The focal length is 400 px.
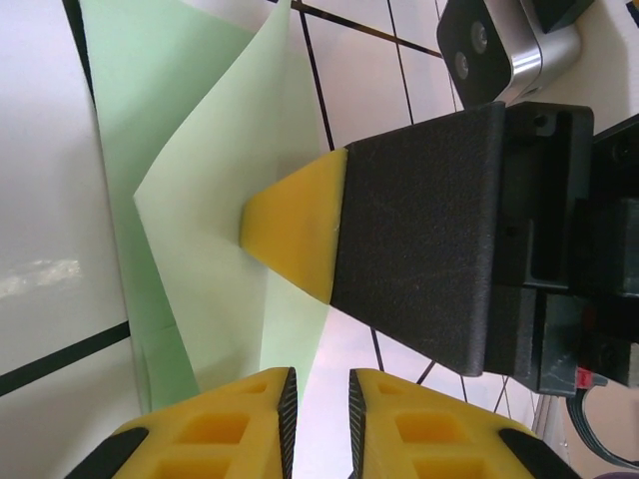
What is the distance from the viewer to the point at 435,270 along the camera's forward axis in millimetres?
84

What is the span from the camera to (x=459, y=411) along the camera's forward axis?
0.229ft

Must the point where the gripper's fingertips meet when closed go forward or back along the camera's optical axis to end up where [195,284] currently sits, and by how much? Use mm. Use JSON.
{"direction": "forward", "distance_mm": 22}

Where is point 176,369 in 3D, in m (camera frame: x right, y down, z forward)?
(-0.039, 0.035, 0.109)

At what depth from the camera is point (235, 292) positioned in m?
0.13

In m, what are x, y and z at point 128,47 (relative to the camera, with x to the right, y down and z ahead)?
(-0.051, -0.053, 0.106)

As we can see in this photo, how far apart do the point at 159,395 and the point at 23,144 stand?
2.70 inches

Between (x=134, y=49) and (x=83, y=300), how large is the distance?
0.226ft

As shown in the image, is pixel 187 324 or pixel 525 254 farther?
pixel 187 324

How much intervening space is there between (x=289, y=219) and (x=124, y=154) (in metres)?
0.05

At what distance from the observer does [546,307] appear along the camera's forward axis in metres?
0.09

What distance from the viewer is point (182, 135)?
117 millimetres

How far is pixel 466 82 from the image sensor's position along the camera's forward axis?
0.15m

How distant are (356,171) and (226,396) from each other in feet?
0.18

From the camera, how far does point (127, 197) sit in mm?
102

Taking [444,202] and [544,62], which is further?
[544,62]

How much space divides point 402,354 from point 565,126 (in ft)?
0.50

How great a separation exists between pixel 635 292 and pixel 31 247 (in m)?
0.12

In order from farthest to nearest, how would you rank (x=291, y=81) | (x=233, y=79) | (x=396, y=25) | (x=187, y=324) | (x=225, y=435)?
(x=396, y=25) → (x=291, y=81) → (x=233, y=79) → (x=187, y=324) → (x=225, y=435)

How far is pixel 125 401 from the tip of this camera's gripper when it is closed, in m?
0.05

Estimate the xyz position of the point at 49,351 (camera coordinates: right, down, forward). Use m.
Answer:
(-0.058, 0.024, 0.085)

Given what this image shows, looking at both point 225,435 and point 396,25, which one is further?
point 396,25

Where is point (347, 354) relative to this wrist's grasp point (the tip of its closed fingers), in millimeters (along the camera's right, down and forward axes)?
(12, 16, 81)

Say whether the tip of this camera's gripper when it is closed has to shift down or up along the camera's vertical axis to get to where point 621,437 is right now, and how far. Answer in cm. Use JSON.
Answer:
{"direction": "down", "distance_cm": 24.3}

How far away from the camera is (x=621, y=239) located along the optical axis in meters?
0.07

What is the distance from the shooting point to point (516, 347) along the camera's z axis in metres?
0.09

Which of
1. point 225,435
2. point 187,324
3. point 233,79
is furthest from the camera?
point 233,79
